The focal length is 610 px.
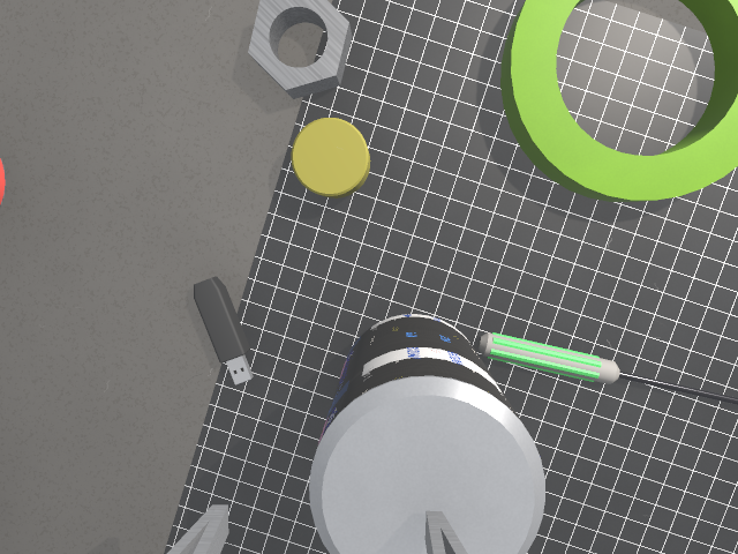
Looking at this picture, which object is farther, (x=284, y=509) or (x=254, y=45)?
(x=284, y=509)

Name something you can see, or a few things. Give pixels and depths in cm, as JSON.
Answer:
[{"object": "cylinder", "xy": [331, 157], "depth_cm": 25.4}, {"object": "can", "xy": [423, 448], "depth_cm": 16.5}, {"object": "plug", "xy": [223, 327], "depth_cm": 27.6}, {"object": "screwdriver", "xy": [573, 364], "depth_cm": 27.3}, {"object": "nut", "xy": [286, 17], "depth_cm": 26.3}]

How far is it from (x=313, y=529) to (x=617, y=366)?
0.535ft

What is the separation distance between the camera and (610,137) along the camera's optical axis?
27.5cm

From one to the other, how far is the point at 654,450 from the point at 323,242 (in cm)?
18.3

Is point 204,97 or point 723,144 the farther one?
point 204,97

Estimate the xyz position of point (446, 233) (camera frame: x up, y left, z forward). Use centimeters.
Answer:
(2.0, -3.6, 28.1)

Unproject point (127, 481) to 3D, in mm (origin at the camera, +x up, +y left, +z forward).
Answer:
(-100, 118, 298)

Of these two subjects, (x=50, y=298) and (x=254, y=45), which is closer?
(x=254, y=45)

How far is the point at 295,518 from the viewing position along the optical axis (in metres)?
0.30

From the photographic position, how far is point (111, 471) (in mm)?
298

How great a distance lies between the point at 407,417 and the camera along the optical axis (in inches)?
6.49

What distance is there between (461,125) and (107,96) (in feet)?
0.54

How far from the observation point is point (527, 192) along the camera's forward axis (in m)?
0.28

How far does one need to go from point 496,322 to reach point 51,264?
0.21 meters

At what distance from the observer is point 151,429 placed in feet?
0.97

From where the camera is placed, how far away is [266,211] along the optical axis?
0.930ft

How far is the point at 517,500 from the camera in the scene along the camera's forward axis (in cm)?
16.6
